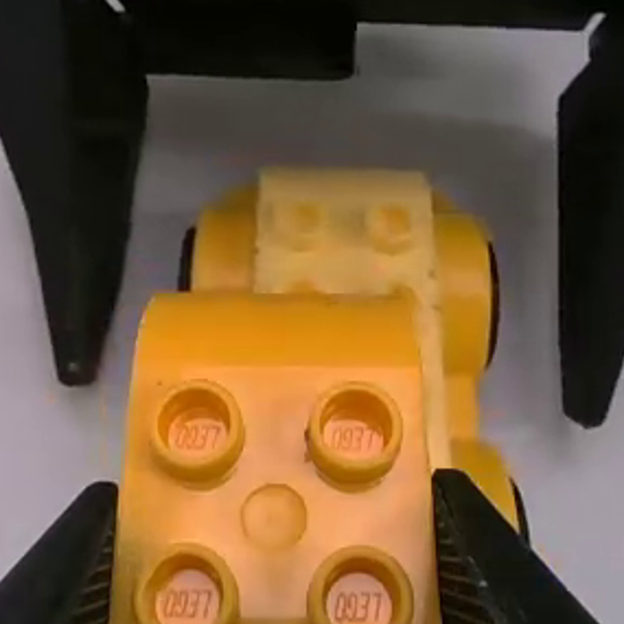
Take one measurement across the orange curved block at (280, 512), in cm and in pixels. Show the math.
True size ≈ 3.1 cm
Opposite edges: (119, 512), (432, 512)
Apparent size = 432 - 119 = 313 px
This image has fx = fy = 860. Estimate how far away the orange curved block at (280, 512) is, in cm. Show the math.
Distance = focal length * true size / apparent size = 860 * 3.1 / 313 = 8.5 cm
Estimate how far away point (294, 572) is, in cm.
8.2
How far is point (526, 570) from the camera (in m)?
0.069
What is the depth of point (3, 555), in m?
0.159
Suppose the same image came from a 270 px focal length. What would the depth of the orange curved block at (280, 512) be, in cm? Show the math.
Distance = focal length * true size / apparent size = 270 * 3.1 / 313 = 2.7 cm
